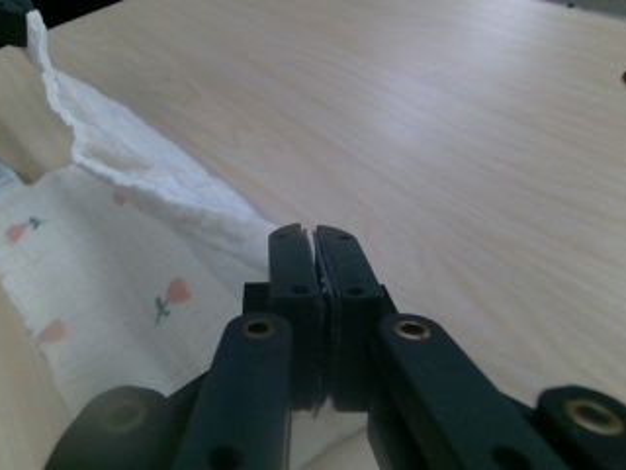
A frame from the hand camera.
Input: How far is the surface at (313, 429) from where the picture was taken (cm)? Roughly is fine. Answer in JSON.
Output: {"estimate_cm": 18}
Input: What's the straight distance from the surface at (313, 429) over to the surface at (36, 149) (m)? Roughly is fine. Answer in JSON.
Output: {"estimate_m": 0.32}
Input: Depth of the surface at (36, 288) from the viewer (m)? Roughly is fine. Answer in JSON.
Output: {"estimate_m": 0.25}
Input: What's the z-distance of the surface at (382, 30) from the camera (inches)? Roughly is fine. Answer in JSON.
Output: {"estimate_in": 17}
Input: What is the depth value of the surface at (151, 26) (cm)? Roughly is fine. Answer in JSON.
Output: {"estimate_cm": 48}
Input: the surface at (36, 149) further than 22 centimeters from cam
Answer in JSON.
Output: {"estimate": true}
